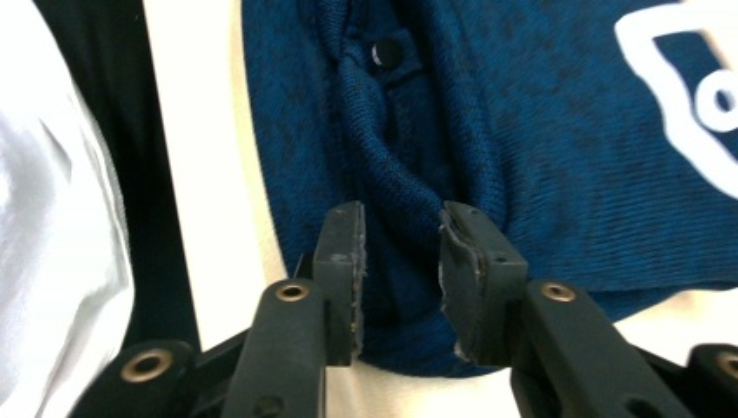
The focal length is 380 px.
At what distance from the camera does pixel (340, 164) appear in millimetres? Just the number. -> 124
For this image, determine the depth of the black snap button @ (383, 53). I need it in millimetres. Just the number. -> 137
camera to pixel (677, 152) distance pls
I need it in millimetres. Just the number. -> 152
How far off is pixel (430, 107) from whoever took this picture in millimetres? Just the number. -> 137
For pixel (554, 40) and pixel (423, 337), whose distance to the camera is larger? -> pixel (554, 40)
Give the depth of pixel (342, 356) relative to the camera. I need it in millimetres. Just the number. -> 75
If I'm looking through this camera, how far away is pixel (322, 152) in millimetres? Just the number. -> 124
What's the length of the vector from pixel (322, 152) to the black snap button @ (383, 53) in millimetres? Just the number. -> 45
